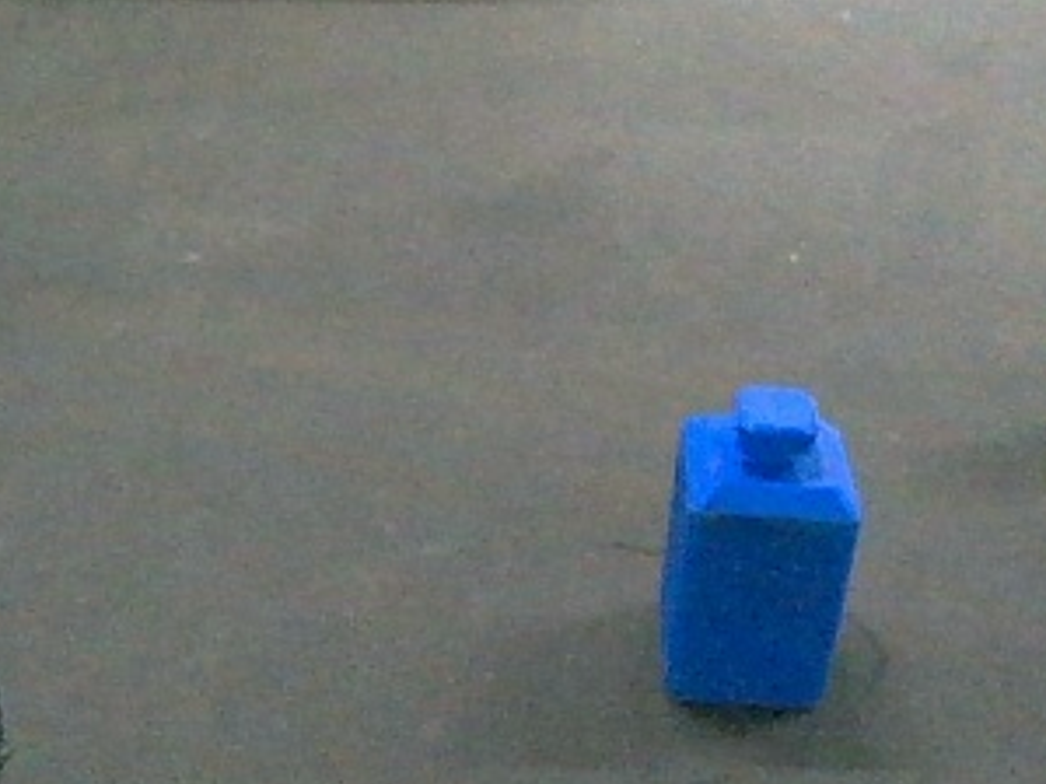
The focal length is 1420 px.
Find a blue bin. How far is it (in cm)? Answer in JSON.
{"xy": [764, 512], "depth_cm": 37.1}
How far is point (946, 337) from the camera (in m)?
0.604
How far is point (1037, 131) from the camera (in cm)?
83.6
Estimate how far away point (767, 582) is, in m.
0.383
